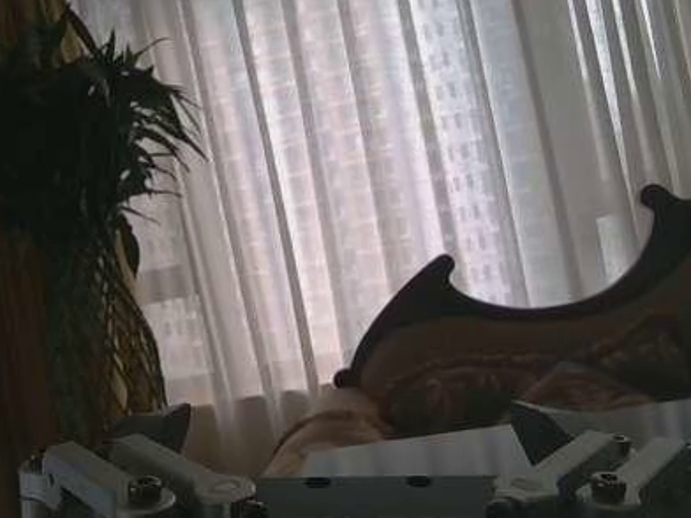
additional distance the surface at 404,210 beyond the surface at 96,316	0.6 meters.
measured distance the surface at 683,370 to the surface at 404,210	1.1 meters.
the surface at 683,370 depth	1.5 meters.
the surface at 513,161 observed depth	2.3 meters.
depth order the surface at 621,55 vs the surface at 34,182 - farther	The surface at 621,55.
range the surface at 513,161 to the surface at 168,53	1.3 meters.
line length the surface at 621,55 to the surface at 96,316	1.8 meters.
